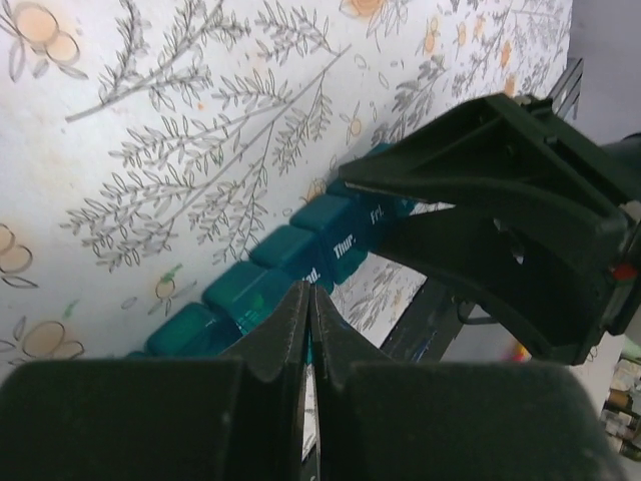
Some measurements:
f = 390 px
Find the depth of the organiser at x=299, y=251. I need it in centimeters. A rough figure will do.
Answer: 17 centimeters.
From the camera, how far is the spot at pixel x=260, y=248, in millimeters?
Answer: 183 millimeters.
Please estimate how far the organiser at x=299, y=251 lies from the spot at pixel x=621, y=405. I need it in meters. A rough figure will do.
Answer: 2.63 meters.
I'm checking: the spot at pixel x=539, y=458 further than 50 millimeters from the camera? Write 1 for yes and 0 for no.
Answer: 0
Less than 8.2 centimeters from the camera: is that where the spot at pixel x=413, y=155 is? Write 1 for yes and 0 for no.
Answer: 0
